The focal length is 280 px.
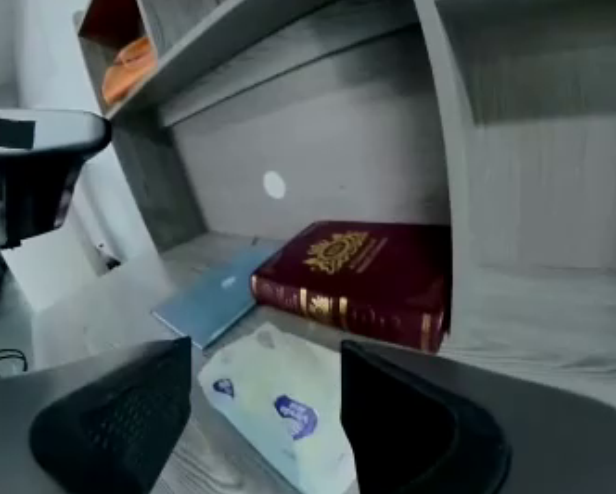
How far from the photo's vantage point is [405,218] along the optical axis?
0.361 metres

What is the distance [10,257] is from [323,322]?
3.852ft

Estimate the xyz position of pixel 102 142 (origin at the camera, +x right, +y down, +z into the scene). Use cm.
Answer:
(-14.3, -7.2, 15.5)

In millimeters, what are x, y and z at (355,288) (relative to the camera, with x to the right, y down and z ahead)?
(47, 41, 281)

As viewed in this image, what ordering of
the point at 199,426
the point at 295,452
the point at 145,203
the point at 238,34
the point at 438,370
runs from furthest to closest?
the point at 145,203, the point at 238,34, the point at 199,426, the point at 295,452, the point at 438,370

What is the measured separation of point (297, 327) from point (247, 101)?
0.343 meters

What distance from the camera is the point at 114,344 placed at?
33.8cm

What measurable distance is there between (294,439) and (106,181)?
4.332 feet

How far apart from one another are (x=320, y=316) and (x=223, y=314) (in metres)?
0.131

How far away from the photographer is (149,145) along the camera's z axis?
55.0cm

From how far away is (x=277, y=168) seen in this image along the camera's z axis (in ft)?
1.440

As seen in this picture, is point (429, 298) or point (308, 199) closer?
point (429, 298)

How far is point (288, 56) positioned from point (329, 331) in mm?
334

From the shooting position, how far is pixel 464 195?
0.597 ft

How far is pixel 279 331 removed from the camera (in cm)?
21.2

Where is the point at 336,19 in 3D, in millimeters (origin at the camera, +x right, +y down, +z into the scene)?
(40, -247, 252)

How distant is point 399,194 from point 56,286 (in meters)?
1.249

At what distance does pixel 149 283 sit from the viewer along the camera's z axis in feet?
1.610

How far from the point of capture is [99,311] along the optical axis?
0.430 meters

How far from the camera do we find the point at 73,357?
1.043 ft

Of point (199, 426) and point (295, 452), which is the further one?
point (199, 426)

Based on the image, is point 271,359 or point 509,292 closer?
point 271,359

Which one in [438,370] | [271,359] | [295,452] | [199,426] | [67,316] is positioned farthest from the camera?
[67,316]
